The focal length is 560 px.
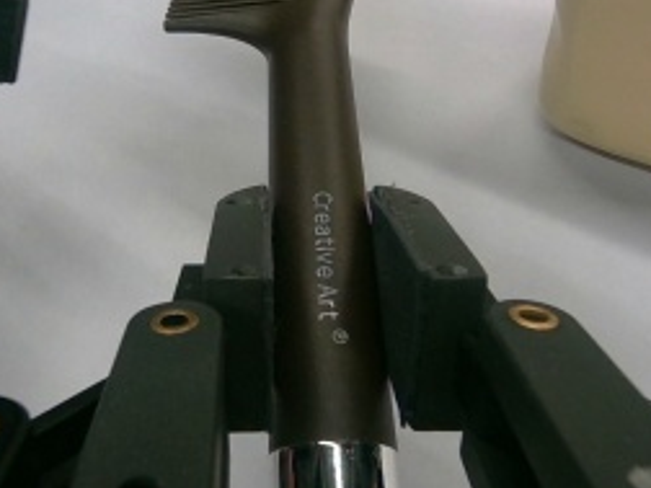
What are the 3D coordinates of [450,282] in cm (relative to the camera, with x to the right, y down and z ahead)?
(1.6, 0.5, 7.3)

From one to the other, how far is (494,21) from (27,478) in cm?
24.1

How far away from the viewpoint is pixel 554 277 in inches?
6.60

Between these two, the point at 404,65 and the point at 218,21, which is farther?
the point at 404,65

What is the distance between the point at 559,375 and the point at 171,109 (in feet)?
0.682

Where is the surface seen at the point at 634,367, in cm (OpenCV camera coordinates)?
(7.9, 3.2, 15.0)

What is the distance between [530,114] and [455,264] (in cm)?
15.0

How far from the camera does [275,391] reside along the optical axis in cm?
8.1

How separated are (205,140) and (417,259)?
163 millimetres

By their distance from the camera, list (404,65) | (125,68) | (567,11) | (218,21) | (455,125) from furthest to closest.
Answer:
(125,68) > (404,65) > (455,125) > (567,11) > (218,21)

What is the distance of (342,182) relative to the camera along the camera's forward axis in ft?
0.310

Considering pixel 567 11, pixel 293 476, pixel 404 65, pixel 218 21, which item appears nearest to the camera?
pixel 293 476

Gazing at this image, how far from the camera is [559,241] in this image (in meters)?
0.174

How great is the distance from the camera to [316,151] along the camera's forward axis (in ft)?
0.315

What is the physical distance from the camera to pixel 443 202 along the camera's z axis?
0.188 metres

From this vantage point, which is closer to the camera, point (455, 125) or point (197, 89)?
point (455, 125)

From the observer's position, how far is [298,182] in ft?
0.306

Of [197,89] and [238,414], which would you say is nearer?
[238,414]

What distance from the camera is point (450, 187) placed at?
0.192m

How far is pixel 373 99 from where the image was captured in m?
0.222

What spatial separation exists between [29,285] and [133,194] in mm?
49

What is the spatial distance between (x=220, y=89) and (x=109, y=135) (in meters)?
0.051

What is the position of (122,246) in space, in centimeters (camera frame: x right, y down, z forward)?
(-7.2, 0.1, 19.5)
